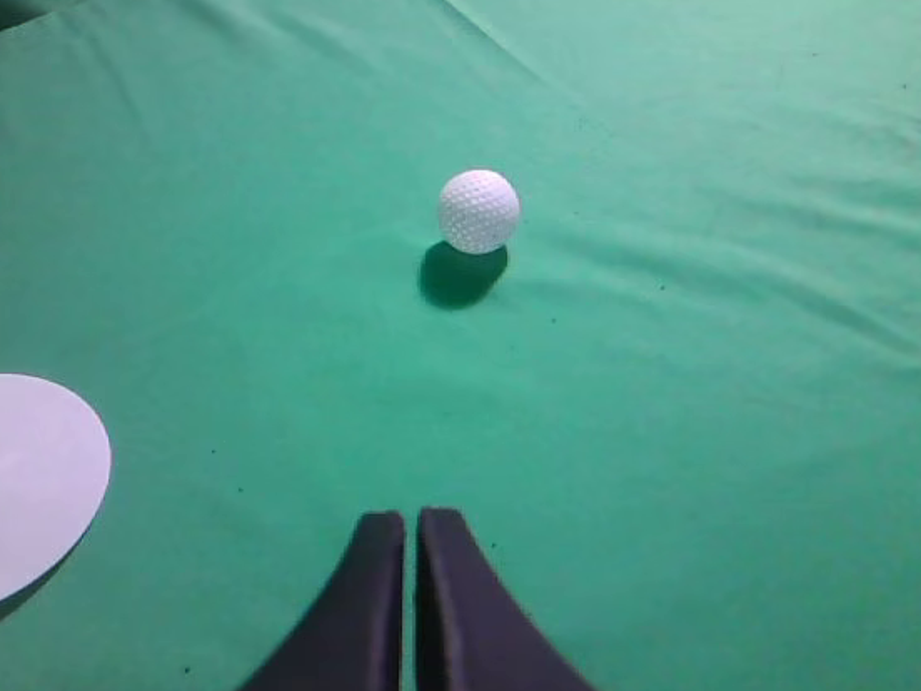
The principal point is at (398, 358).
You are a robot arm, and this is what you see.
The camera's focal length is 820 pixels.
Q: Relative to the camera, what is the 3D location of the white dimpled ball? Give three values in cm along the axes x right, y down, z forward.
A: (3.6, -7.1, 37.3)
